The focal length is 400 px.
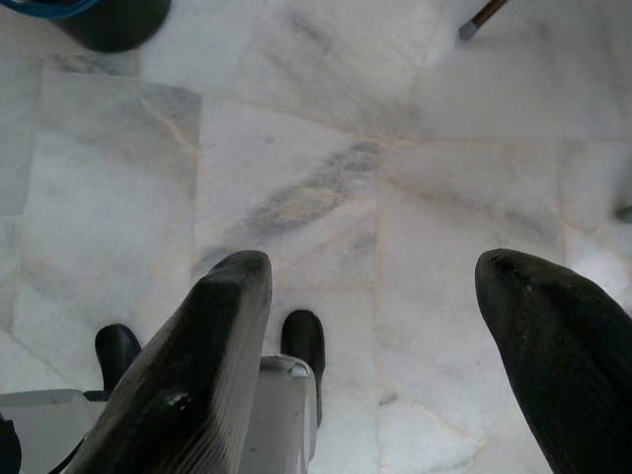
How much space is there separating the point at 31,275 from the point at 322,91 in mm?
624

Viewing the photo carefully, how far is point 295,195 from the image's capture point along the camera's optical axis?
711mm

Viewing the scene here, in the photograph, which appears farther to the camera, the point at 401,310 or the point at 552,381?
the point at 401,310

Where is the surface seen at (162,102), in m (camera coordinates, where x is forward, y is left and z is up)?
(0.755, 0.278, 0.240)

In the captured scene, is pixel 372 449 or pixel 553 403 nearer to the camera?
pixel 553 403

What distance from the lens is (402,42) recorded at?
0.757m

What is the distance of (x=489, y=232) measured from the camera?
711 mm

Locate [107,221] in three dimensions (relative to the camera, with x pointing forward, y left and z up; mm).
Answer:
(731, 369, 16)

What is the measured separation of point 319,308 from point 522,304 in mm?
618

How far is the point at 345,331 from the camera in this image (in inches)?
26.65

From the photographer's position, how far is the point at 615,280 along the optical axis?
711 millimetres

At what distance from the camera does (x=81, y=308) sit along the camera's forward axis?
71.1 centimetres

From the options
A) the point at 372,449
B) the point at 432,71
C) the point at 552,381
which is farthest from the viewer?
the point at 432,71

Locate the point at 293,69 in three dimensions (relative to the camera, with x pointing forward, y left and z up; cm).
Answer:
(75.2, 3.2, 30.0)

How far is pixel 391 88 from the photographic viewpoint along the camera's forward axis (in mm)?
745

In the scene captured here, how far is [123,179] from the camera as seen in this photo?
739 millimetres

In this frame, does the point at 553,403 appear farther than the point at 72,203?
No

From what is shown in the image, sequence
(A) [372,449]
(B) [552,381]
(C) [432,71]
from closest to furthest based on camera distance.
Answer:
(B) [552,381] → (A) [372,449] → (C) [432,71]

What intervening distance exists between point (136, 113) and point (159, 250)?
10.41 inches

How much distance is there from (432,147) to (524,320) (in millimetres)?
697

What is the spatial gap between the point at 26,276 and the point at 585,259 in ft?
3.294

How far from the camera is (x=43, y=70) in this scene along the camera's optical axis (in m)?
0.787

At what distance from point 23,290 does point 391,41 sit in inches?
32.01
